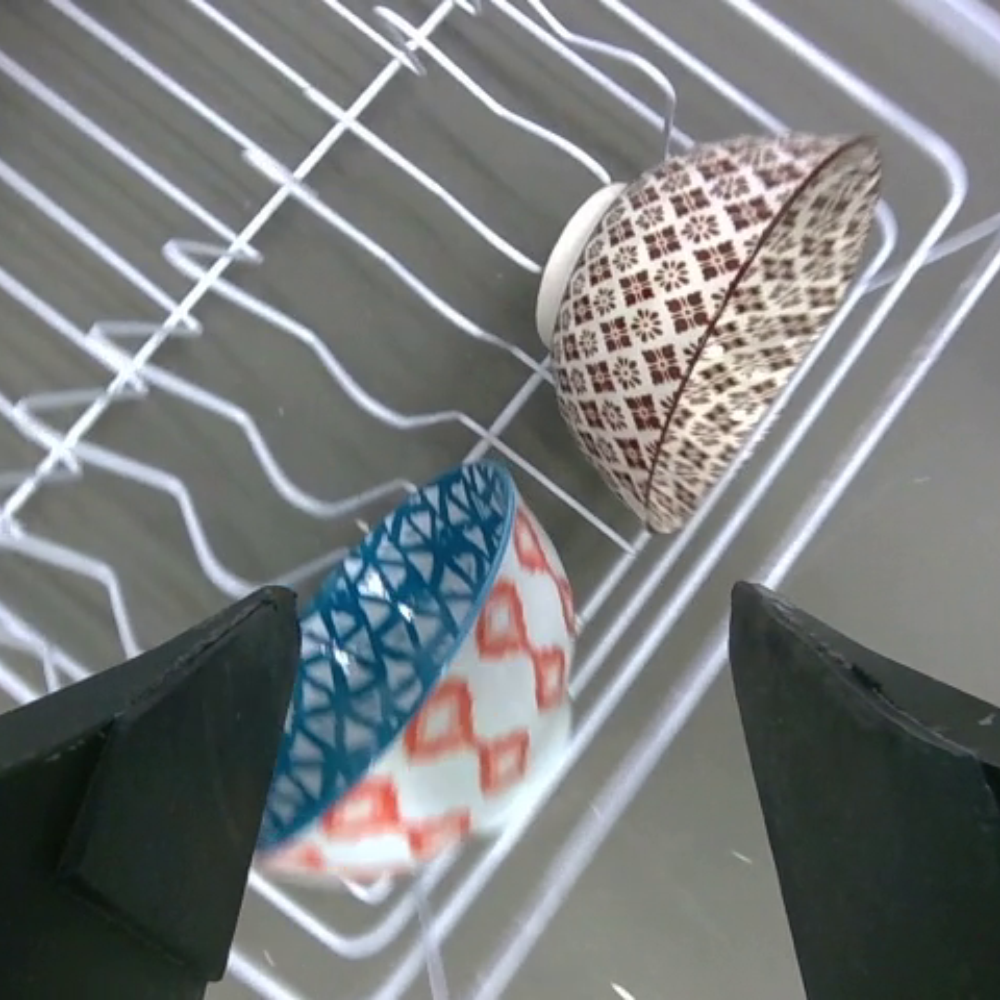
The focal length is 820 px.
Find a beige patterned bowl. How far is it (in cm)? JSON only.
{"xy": [694, 280], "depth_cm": 18.1}
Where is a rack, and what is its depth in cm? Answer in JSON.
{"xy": [384, 928], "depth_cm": 27.3}
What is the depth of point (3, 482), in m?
0.28
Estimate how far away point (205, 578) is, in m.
0.28
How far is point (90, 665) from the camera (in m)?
0.28
